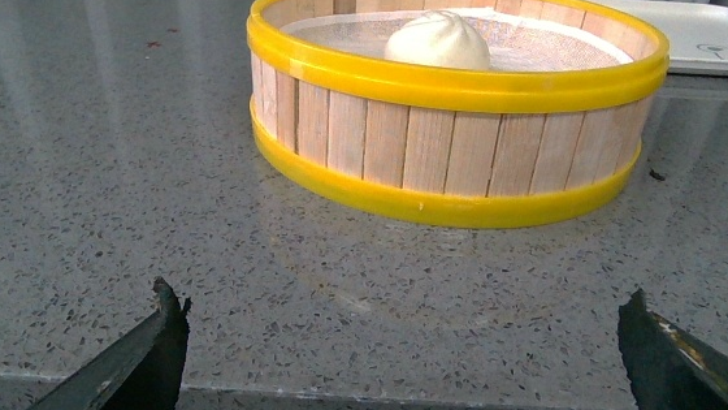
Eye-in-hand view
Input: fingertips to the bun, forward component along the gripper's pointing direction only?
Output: About 201 mm.
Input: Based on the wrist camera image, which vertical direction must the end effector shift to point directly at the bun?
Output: Up.
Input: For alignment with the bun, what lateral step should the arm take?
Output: 36 mm to the right.
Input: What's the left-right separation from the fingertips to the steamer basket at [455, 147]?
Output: 32 mm to the right.
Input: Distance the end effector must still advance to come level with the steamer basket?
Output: About 114 mm.
